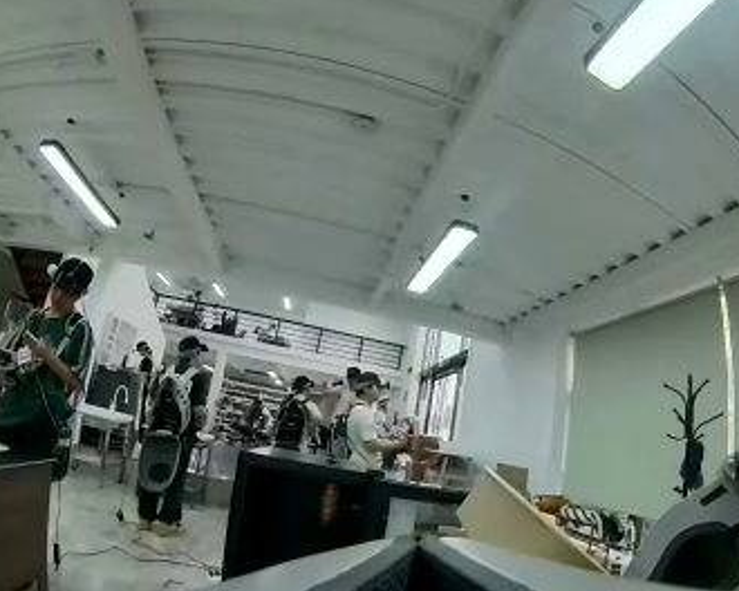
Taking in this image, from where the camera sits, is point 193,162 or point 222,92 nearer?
point 222,92

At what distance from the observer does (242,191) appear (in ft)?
9.123

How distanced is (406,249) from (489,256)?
74.0cm

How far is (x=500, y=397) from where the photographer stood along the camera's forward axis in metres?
3.957

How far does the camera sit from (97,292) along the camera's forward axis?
3572 mm

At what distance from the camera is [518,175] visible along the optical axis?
2047 millimetres

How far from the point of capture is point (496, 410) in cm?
396.5

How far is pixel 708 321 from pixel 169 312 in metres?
6.351

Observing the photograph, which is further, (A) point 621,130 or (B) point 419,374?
(B) point 419,374

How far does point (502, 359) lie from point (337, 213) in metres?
2.769

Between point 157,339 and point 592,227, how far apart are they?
592.0cm

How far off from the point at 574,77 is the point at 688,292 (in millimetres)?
1778

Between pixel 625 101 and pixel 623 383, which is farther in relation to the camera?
pixel 623 383

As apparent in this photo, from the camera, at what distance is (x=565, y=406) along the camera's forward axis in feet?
9.737

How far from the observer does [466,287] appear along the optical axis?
357.0 cm

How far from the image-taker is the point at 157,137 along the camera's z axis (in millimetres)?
2186

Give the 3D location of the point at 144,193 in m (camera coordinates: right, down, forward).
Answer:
(-2.082, -1.018, 2.963)

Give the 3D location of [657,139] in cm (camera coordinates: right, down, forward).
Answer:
(150.3, -94.2, 145.9)

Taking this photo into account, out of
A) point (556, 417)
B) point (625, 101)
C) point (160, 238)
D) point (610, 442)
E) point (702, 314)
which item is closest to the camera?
point (625, 101)

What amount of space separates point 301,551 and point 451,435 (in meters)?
3.938

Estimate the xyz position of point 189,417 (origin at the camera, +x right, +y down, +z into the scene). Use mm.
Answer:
(-1433, 891, 2399)

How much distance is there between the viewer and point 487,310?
396.2 cm

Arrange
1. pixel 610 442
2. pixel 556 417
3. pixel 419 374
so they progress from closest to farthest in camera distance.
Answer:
pixel 610 442
pixel 556 417
pixel 419 374
